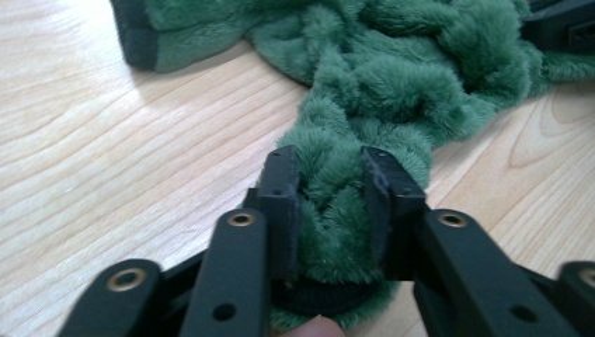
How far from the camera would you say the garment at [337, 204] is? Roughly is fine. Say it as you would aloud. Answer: Ninety-one millimetres.
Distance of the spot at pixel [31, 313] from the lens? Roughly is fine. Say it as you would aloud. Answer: Eighty-seven millimetres.
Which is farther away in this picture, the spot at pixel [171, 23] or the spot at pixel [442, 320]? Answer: The spot at pixel [171, 23].
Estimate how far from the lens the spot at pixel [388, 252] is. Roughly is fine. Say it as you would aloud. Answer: Seventy-six millimetres.
